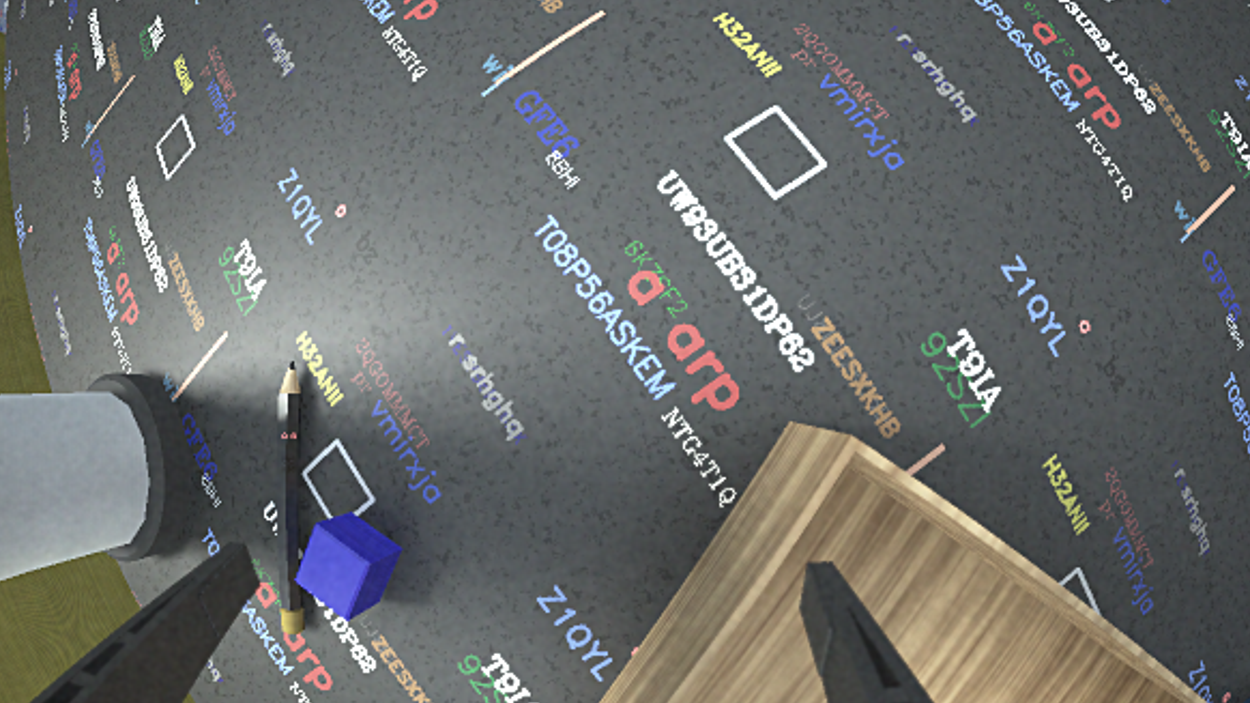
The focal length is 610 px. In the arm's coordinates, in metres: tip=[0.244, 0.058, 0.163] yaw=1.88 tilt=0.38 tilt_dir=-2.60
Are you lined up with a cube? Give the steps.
Cube: at (346, 564)
Going straight down, the gripper lands at: (613, 486)
Error right in the picture ≈ -0.088 m
Error up in the picture ≈ -0.026 m
Picture right, in the arm's axes = (cos(yaw), sin(yaw)) = (cos(1.88), sin(1.88)) = (-0.304, 0.953)
Picture up, in the arm's axes = (-sin(yaw), cos(yaw)) = (-0.953, -0.304)
Move = error right × picture right + error up × picture up = -0.088 × (-0.304, 0.953) + (-0.026) × (-0.953, -0.304) = (0.052, -0.076) m
New position = tip + move = (0.244, 0.058) + (0.052, -0.076) = (0.296, -0.018) m
Length of the move = √(0.052² + (-0.076)²) = 0.092 m
Lined up (within 0.02 m)? 0.092 ≥ 0.02, so no
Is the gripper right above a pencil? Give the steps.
Pencil: at (288, 504)
Going straight down, the gripper lands at: (613, 486)
Error right in the picture ≈ -0.127 m
Error up in the picture ≈ -0.010 m
Picture right, in the arm's axes = (cos(yaw), sin(yaw)) = (cos(1.88), sin(1.88)) = (-0.304, 0.953)
Picture up, in the arm's axes = (-sin(yaw), cos(yaw)) = (-0.953, -0.304)
Move = error right × picture right + error up × picture up = -0.127 × (-0.304, 0.953) + (-0.010) × (-0.953, -0.304) = (0.048, -0.118) m
New position = tip + move = (0.244, 0.058) + (0.048, -0.118) = (0.292, -0.060) m
Length of the move = √(0.048² + (-0.118)²) = 0.127 m
Lined up (within 0.02 m)? 0.127 ≥ 0.02, so no
